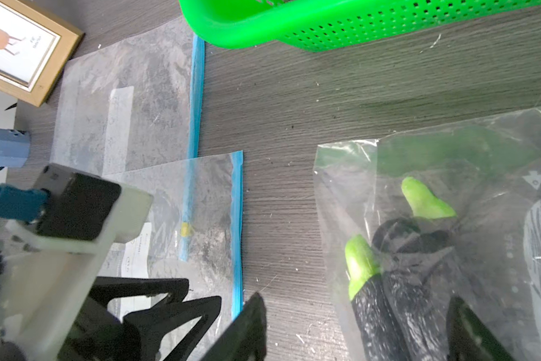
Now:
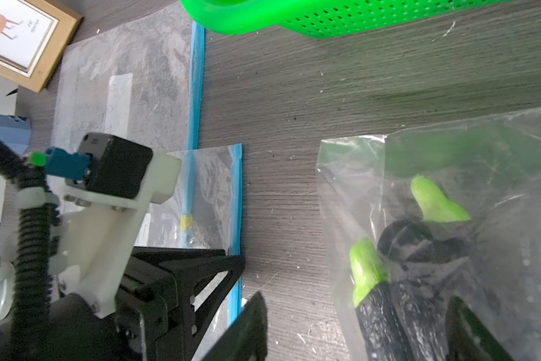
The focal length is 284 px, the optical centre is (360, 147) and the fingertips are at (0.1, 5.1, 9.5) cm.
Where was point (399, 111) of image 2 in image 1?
[391, 117]
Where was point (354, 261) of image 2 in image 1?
[349, 257]
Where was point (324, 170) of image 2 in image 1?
[321, 172]
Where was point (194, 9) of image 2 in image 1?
[198, 26]
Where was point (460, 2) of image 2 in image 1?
[443, 17]
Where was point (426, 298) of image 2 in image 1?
[415, 285]
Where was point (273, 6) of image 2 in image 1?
[272, 23]
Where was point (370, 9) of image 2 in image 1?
[361, 24]
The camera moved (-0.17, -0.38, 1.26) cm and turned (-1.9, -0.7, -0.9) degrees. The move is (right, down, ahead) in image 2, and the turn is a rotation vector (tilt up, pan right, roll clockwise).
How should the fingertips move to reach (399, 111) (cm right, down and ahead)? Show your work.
Match in image 1: (391, 117)
Lens distortion: small
Without the rotation = (391, 117) rotated by (1.9, 0.7, 0.9) degrees = (395, 108)
Shift in x = 395 - 399 = -4 px, too small to triangulate
Depth ≈ 20.8 cm
Right of the camera = (x - centre x) · depth / focal length = (399 - 360) · 20.8 / 284 = 2.9 cm
Down from the camera = (y - centre y) · depth / focal length = (111 - 147) · 20.8 / 284 = -2.6 cm
Offset = (right, down, depth) - fingertips = (2.9, -2.6, 20.8) - (0.1, 5.1, 9.5) = (2.8, -7.7, 11.3) cm
Between the fingers? no
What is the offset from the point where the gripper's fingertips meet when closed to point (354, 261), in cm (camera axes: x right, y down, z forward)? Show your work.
Match in image 1: (349, 257)
Lens distortion: small
Without the rotation = (349, 257) rotated by (1.9, 0.7, 0.9) degrees = (351, 246)
Shift in y = 246 - 261 = -15 px
Pixels from centre = 246 - 147 = 99 px
Depth = (focal length · move down - pixels from centre · move ahead) / shift = (284 · (-0.38) - 99 · 1.26) / (-15) = (-107.92 - 124.74) / (-15) = -232.66 / (-15) = 15.5 cm
Right of the camera ≈ -0.3 cm
Down from the camera ≈ 5.8 cm
Offset = (right, down, depth) - fingertips = (-0.3, 5.8, 15.5) - (0.1, 5.1, 9.5) = (-0.4, 0.7, 6.0) cm
Between the fingers? no
